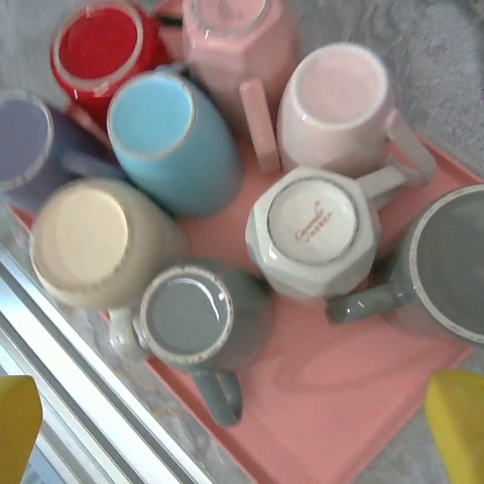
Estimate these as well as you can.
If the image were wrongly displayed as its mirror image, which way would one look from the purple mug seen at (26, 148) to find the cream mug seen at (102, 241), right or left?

Left.

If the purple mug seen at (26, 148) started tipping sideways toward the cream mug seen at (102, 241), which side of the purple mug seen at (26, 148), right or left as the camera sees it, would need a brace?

Right.

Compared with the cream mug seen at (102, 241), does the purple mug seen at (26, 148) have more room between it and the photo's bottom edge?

Yes.

